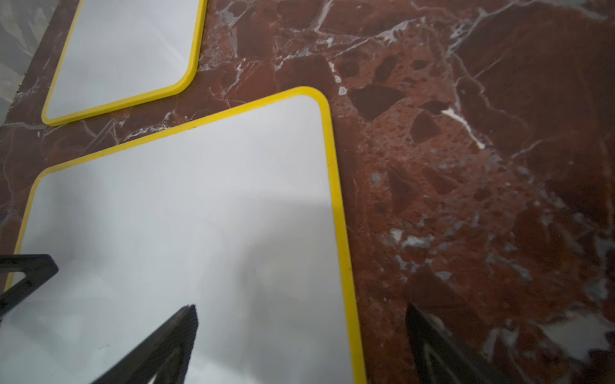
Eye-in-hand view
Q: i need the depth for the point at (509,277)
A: 9.3 centimetres.
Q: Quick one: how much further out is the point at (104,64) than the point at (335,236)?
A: 11.3 centimetres.
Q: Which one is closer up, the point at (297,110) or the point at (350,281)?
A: The point at (350,281).
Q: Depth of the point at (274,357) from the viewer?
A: 11.3 centimetres.
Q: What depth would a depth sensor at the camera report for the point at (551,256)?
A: 9.0 centimetres.
